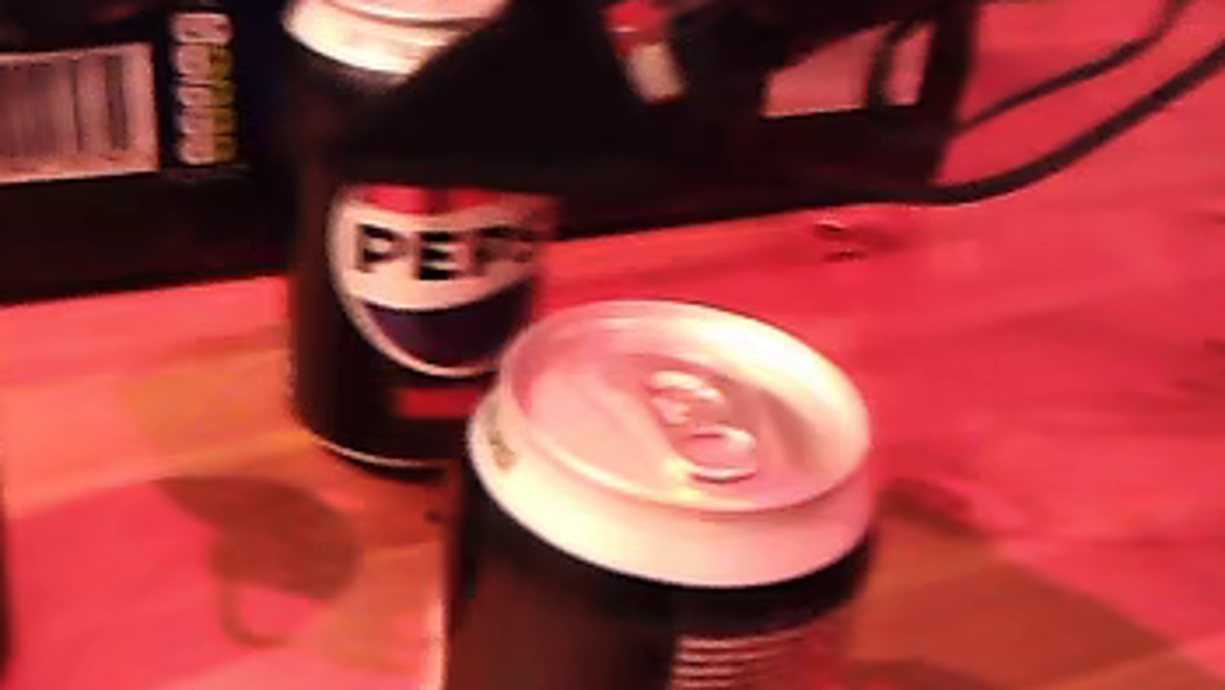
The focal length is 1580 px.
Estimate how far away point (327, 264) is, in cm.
37.1
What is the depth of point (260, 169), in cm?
45.4
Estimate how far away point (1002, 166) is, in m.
0.596
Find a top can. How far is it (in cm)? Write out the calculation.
Pixel: (673, 439)
Edge pixels: (470, 444), (869, 444)
Span in the image = 869 - 470 = 399 px
Real span ≈ 5.7 cm
Distance = focal length × real span / span in the image = 1580 × 5.7 / 399 = 22.6 cm
